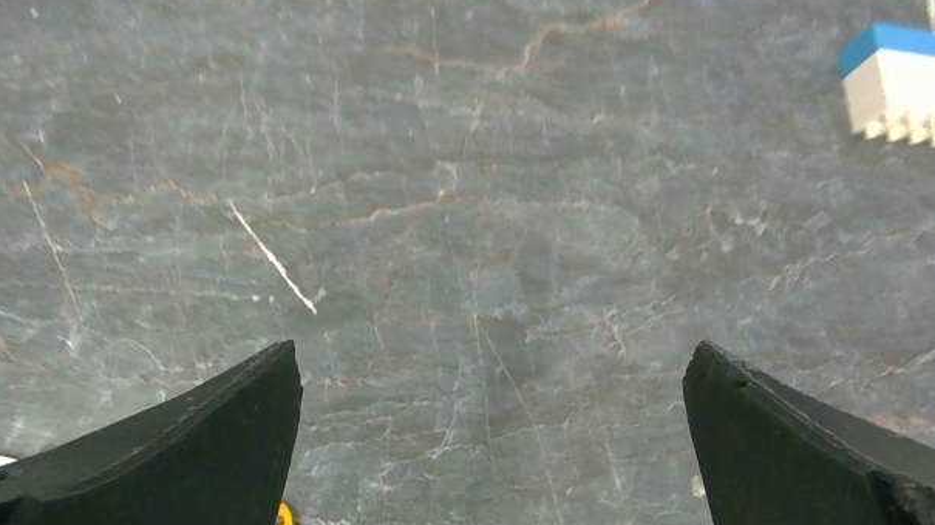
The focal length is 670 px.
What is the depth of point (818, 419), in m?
0.098
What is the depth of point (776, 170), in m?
0.386
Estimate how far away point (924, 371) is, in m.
0.365
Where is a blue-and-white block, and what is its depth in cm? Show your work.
Location: (904, 65)
Edges: (906, 138), (917, 29)
Apparent size = √((917 - 906)² + (138 - 29)²) = 110 px
Actual size ≈ 6.6 cm
Depth = focal length · actual size / apparent size = 670 · 6.6 / 110 = 40.2 cm
